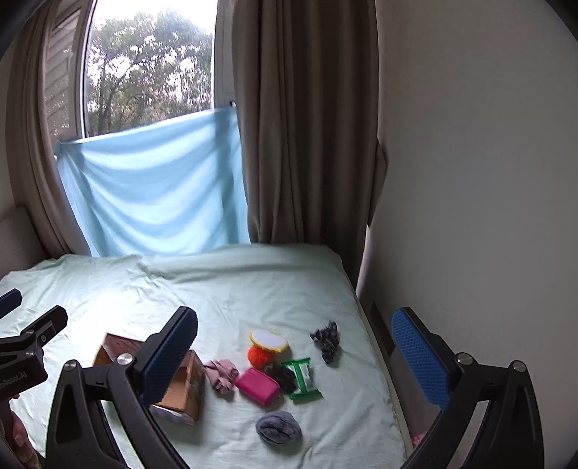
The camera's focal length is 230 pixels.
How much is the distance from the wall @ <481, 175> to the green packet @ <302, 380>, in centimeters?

60.7 cm

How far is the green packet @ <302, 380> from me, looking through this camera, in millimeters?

460 mm

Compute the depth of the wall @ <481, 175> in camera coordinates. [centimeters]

35.1 cm

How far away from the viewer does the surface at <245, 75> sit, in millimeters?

658 mm

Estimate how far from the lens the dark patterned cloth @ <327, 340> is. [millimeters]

559 mm

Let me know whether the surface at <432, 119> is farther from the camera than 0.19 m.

yes

